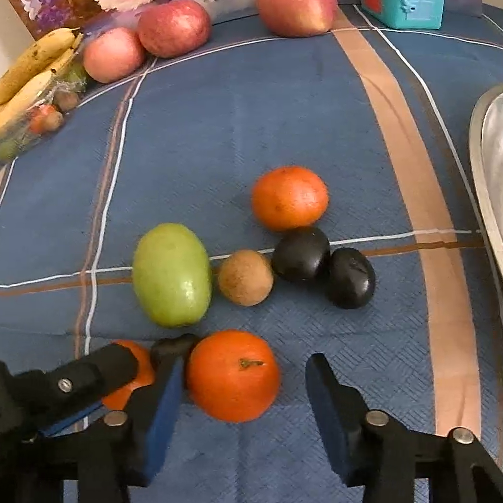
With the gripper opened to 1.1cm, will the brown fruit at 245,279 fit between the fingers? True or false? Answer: False
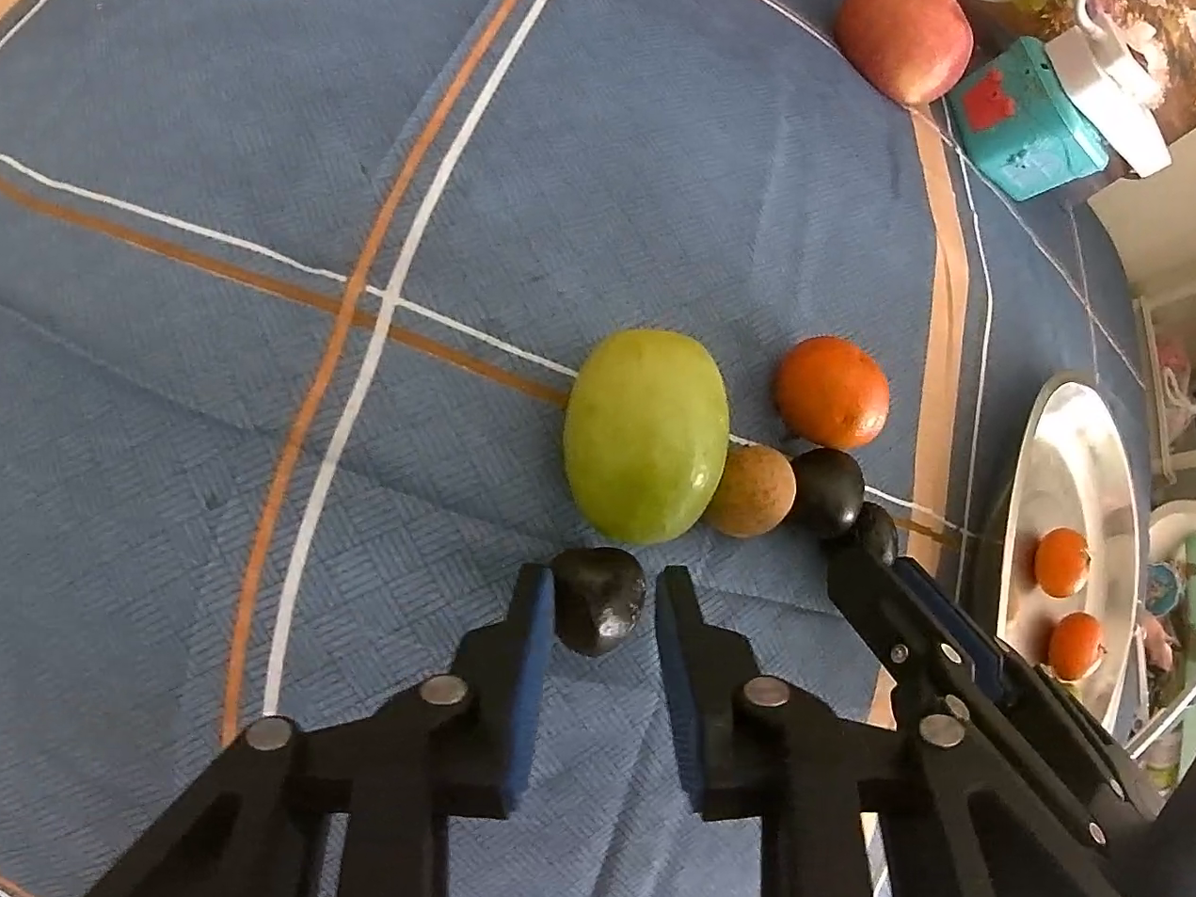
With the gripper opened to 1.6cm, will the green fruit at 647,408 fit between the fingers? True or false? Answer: False
